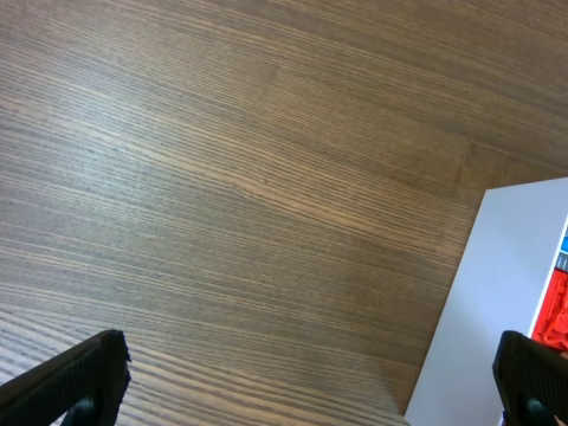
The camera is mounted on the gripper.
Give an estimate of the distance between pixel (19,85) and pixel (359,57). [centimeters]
24.0 centimeters
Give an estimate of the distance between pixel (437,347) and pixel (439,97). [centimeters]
19.4 centimeters
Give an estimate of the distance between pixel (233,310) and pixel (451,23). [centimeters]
28.4 centimeters
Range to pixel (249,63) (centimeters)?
28.6 centimeters
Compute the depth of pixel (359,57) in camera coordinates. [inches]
11.6 inches
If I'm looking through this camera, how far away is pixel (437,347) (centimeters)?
27.6 centimeters
